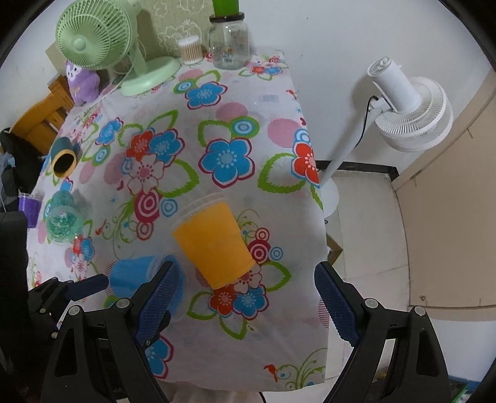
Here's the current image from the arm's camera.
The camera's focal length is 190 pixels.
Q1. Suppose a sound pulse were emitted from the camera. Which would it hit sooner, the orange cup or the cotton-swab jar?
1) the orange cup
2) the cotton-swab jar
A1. 1

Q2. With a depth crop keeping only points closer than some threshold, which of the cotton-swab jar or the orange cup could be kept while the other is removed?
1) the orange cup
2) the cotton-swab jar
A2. 1

